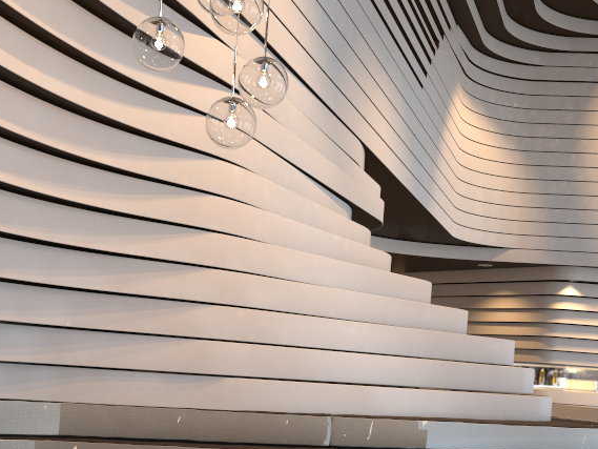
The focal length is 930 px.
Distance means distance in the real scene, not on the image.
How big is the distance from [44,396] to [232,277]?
3.69 ft

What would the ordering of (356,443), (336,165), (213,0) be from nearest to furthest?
1. (213,0)
2. (356,443)
3. (336,165)

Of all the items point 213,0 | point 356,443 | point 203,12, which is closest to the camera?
point 213,0

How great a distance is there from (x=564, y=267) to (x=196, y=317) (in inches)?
341

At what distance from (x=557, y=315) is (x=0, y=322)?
9.49 m

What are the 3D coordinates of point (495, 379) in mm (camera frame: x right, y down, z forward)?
(1264, 991, 5963)

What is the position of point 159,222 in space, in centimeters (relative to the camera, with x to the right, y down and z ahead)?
(-68, -1, 455)

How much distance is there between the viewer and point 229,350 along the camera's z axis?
15.4ft

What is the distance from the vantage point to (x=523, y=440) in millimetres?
5428

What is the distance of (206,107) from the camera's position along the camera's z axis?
4.61 m

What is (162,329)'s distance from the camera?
14.8ft

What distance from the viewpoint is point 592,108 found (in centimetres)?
1245

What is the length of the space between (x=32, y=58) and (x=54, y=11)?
0.19 m

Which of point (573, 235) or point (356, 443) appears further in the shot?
point (573, 235)

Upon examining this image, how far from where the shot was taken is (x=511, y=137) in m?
12.4

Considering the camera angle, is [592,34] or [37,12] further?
[592,34]

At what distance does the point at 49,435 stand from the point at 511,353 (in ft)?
10.8

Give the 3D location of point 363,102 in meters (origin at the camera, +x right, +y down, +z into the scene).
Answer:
(0.47, -0.89, 7.20)

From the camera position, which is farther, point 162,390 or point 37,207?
point 162,390

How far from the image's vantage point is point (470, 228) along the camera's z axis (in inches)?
471

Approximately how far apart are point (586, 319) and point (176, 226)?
9.28 m

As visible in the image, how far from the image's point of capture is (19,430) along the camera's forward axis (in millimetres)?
4172

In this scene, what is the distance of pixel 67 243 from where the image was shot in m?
4.13
